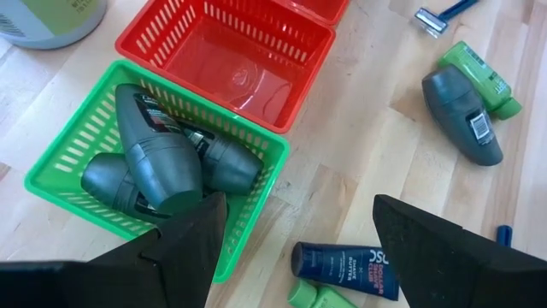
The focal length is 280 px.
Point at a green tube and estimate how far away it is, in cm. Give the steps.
Position in the image: (483, 76)
Edges: (448, 51), (515, 115)
Apparent size = √((515 - 448)² + (115 - 51)²) = 93 px
Real size ≈ 9.8 cm
Distance = focal length · real size / apparent size = 280 · 9.8 / 93 = 29.5 cm
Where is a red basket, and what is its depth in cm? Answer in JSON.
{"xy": [231, 63], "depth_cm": 28.4}
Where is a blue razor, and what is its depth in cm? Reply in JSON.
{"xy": [440, 15], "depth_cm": 33.1}
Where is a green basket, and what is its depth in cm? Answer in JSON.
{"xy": [63, 174], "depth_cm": 20.4}
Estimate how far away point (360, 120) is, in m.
0.29
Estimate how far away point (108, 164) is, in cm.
20.5
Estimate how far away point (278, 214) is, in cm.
25.6
